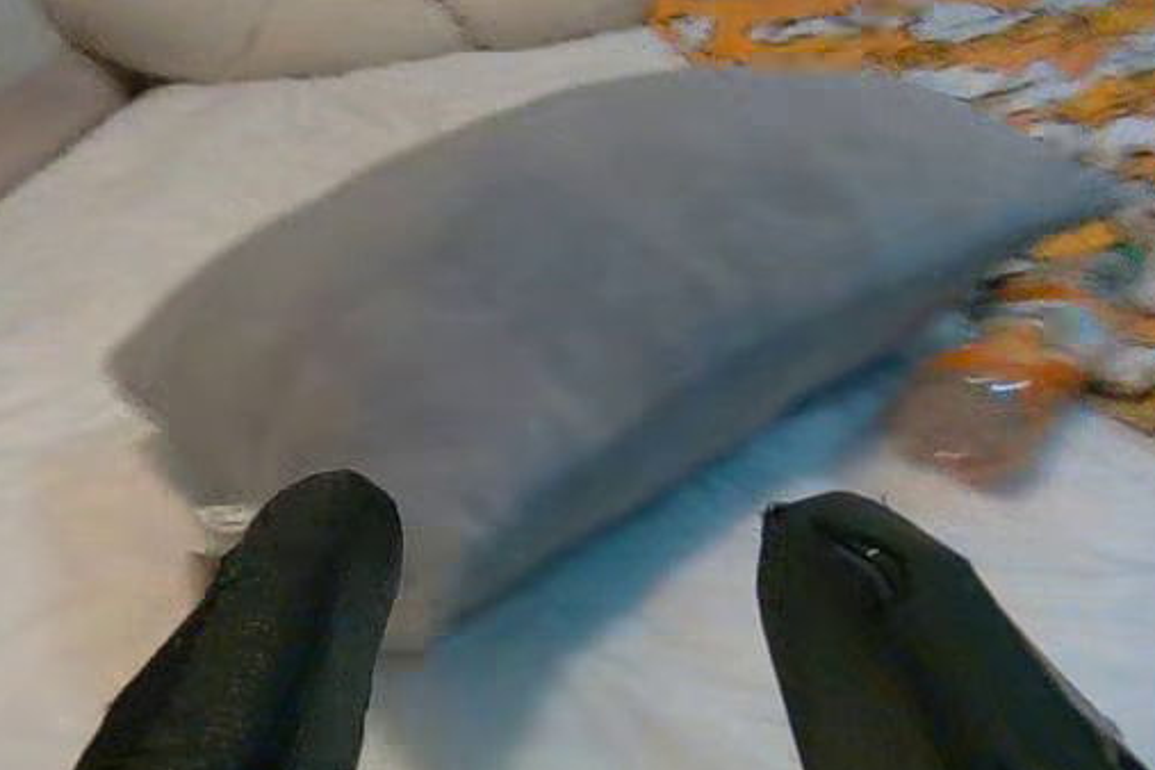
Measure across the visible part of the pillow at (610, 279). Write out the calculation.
Physical size: about 17.6 cm
Endpoints: (503, 109), (721, 454)
Apparent size = sqrt((721 - 503)^2 + (454 - 109)^2) = 408 px
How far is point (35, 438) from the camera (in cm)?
50.6
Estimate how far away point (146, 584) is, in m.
0.402
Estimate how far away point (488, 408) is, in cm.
28.7
